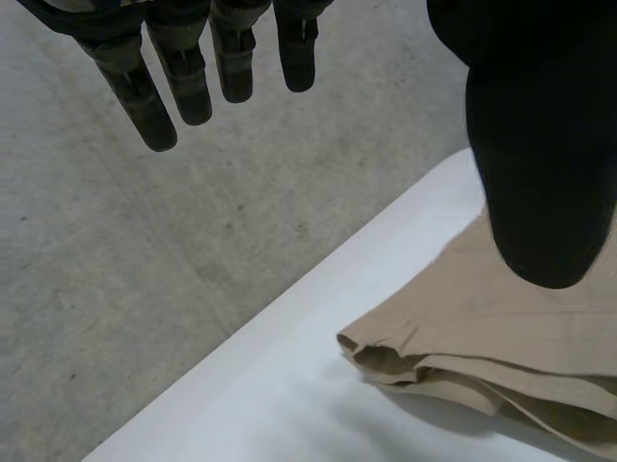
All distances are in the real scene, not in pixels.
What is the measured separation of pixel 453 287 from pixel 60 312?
51.6 cm

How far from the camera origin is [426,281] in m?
0.371

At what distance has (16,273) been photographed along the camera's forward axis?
50.7cm

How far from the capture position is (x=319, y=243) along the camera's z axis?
2.387ft

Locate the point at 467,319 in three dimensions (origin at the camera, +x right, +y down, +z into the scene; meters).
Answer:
(0.121, 0.066, 0.291)

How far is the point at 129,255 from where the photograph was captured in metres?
0.573

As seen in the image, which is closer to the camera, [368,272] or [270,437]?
[270,437]

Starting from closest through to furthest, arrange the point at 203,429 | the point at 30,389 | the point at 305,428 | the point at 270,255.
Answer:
the point at 305,428 → the point at 203,429 → the point at 30,389 → the point at 270,255

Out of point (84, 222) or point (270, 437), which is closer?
point (270, 437)

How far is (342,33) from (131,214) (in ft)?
1.907

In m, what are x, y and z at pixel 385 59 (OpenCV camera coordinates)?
(0.173, -0.402, 0.863)

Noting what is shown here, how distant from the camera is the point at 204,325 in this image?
612 mm

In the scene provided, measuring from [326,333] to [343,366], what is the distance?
0.256 feet

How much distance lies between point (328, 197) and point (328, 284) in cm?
23.6

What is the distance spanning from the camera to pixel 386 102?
0.848 meters

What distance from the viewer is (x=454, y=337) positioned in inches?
10.91

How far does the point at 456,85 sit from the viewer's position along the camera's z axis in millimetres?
966

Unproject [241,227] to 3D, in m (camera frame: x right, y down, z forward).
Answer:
(-0.118, -0.012, 0.660)

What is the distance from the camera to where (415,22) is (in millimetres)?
924

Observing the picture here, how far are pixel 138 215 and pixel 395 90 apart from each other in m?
0.620

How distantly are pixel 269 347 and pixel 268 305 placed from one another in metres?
0.187

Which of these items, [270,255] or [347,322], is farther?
[270,255]

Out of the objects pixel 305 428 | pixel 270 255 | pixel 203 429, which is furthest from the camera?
pixel 270 255
